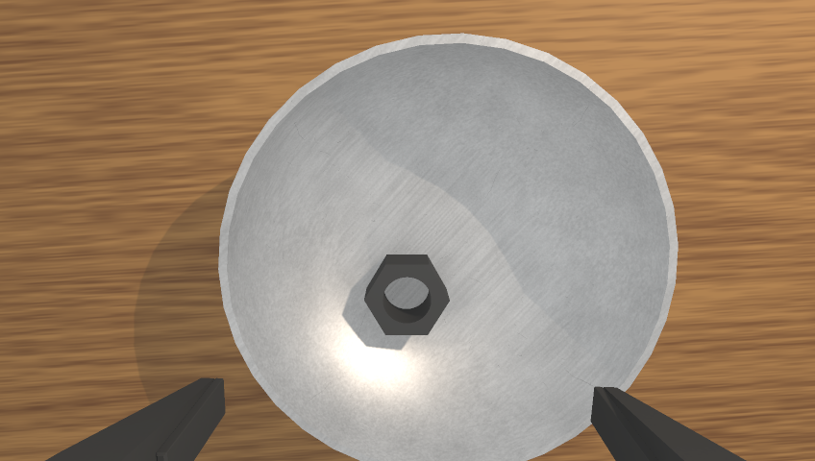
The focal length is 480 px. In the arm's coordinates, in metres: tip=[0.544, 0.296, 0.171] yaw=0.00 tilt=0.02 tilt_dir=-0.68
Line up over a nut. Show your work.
Nut: at (408, 317)
Going straight down, the gripper lands at: (405, 281)
Error right in the image ~ 0.001 m
Error up in the image ~ -0.013 m
Image right, in the arm's axes = (cos(yaw), sin(yaw)) = (cos(0.00), sin(0.00)) = (1.000, 0.000)
Image up, in the arm's axes = (-sin(yaw), cos(yaw)) = (0.000, 1.000)
Move = error right * image right + error up * image up = 0.001 * (1.000, 0.000) + (-0.013) * (0.000, 1.000) = (0.001, -0.013) m
Target = tip + move = (0.544, 0.296) + (0.001, -0.013) = (0.545, 0.283) m
Distance to move = sqrt(0.001**2 + (-0.013)**2) = 0.013 m
Lined up already (within 0.02 m)? 0.013 < 0.02, so yes
